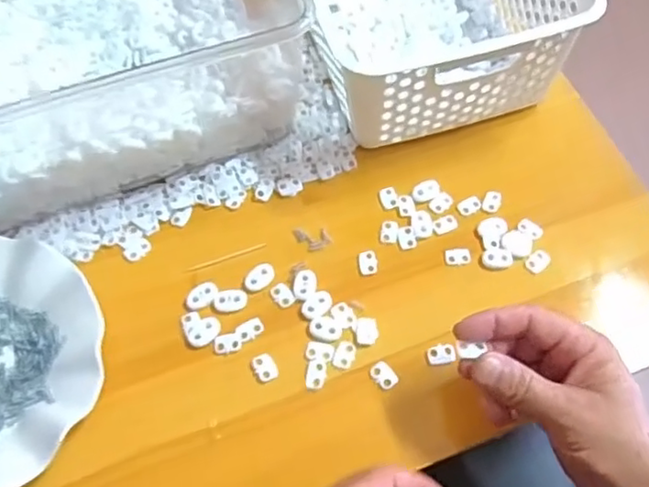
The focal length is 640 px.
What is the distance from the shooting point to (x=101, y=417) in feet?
1.377

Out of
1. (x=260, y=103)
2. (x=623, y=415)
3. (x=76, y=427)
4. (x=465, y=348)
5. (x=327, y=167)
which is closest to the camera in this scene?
(x=623, y=415)

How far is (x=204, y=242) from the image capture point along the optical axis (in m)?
0.492

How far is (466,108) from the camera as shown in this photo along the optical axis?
0.492 m

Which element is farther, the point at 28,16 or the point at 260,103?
the point at 28,16

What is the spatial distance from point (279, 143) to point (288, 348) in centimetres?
17.1

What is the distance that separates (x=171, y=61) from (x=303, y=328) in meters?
0.240

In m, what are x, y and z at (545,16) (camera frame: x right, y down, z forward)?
(0.185, -0.190, 0.508)

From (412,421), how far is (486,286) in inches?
4.38

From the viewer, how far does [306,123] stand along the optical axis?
52.9cm

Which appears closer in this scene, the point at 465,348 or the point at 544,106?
the point at 465,348

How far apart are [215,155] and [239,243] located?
71 millimetres

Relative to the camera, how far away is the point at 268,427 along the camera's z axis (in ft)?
1.388

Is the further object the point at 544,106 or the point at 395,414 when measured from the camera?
the point at 544,106

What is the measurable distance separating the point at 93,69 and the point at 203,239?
17.6cm

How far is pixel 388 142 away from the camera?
1.667 feet

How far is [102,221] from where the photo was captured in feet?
1.633

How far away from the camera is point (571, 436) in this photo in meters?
0.333

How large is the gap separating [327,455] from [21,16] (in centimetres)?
43.8

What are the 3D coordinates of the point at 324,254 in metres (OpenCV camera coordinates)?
(0.001, 0.008, 0.480)

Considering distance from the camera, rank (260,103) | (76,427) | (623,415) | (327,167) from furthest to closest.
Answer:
(327,167), (260,103), (76,427), (623,415)

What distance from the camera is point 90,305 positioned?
448 millimetres

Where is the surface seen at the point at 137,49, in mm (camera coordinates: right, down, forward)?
(-153, -161, 538)
